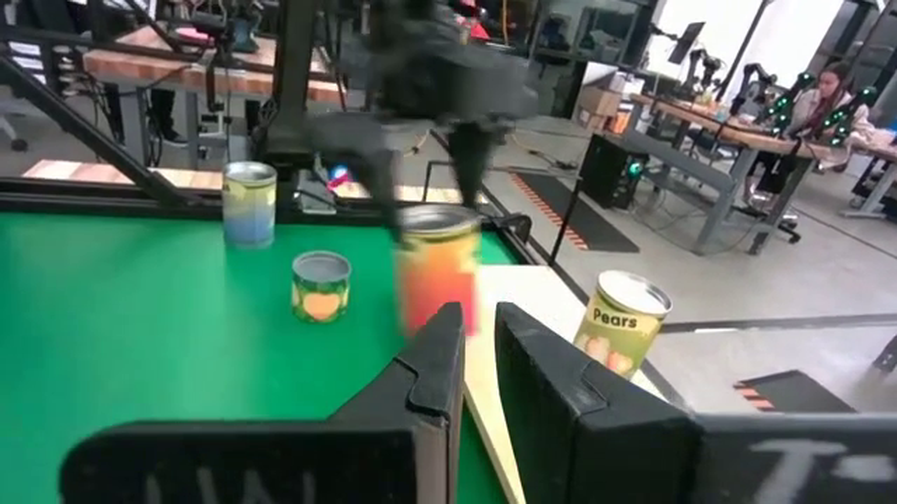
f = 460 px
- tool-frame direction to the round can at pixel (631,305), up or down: down
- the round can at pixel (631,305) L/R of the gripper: right
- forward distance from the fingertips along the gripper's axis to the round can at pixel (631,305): 10.0 inches
